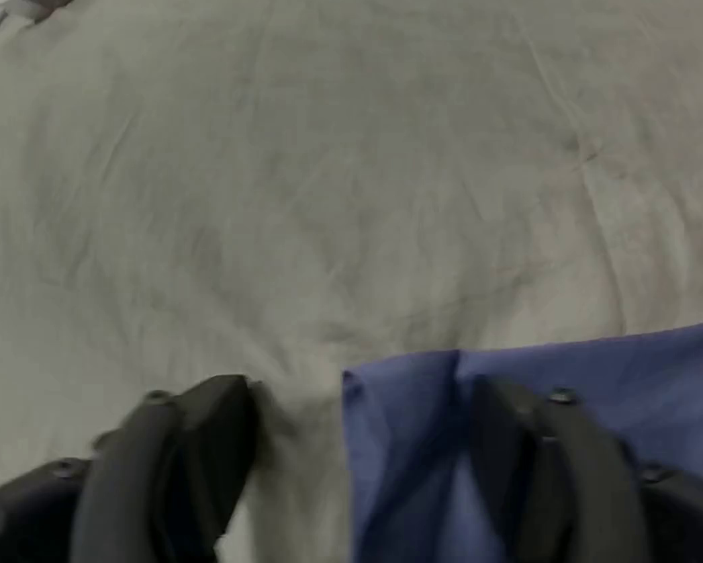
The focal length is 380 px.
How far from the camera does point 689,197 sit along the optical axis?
5.20 inches

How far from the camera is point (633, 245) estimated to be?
126mm

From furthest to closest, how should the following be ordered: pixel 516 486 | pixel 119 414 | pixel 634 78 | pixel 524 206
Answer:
pixel 634 78, pixel 524 206, pixel 119 414, pixel 516 486

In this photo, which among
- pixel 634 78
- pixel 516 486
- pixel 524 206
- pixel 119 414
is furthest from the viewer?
pixel 634 78

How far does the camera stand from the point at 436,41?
0.581 ft

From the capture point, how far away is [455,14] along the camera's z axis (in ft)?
0.619

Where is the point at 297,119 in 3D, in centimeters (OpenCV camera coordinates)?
(-2.5, -7.2, 15.9)

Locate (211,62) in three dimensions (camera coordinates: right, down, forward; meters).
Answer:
(-0.081, -0.121, 0.182)

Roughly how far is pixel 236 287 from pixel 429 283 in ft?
0.219

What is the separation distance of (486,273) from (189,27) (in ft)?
0.788

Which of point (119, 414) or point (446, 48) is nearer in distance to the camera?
point (119, 414)

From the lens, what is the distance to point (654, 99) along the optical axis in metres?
0.156

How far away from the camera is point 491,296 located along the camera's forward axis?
0.124 m

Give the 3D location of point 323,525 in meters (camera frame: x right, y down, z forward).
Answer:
(-0.009, 0.074, 0.101)

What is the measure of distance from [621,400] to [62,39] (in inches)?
17.83

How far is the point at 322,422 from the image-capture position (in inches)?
4.45

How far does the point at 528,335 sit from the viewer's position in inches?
4.65

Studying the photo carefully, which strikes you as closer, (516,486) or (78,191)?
(516,486)

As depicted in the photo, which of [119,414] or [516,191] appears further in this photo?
[516,191]

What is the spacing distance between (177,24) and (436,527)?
0.310 metres

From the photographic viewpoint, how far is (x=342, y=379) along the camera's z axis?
0.114 meters

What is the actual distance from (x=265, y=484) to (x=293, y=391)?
1.24 inches

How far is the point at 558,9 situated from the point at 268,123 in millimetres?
221
